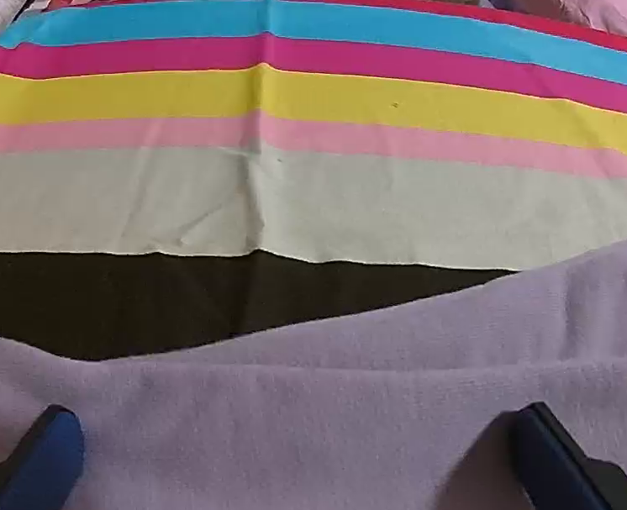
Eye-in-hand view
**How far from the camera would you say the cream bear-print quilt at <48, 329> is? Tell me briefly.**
I can't spot any cream bear-print quilt.

